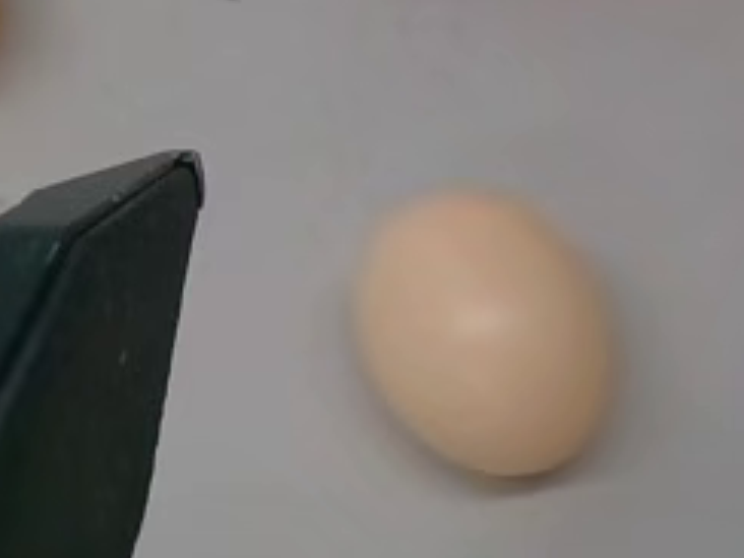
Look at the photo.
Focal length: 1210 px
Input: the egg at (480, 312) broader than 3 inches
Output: no
